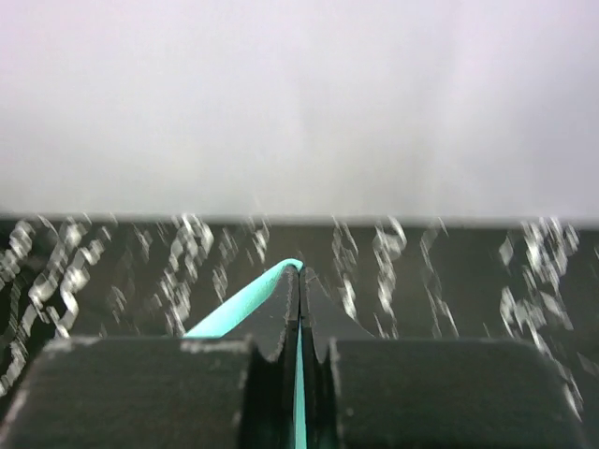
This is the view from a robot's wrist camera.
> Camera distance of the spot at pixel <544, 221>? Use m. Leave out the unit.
0.342
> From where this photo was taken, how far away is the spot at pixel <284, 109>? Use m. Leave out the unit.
0.244
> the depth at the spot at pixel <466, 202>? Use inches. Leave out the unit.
12.9
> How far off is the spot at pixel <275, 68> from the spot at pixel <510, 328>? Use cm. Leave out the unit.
27.8
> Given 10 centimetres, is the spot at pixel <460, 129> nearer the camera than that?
Nope
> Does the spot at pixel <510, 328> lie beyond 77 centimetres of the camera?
Nope
